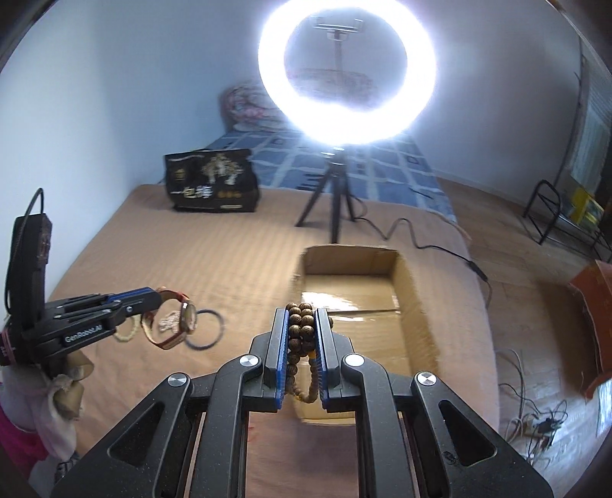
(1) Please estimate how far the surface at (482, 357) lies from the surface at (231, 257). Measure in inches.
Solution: 19.7
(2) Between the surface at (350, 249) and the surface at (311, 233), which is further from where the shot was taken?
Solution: surface at (311, 233)
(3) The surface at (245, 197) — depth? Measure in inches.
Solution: 20.3
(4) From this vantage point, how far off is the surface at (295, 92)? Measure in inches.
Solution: 12.0
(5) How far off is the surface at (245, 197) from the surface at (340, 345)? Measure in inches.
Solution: 18.9
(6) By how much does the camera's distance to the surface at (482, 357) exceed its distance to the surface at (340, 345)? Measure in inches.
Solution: 7.8
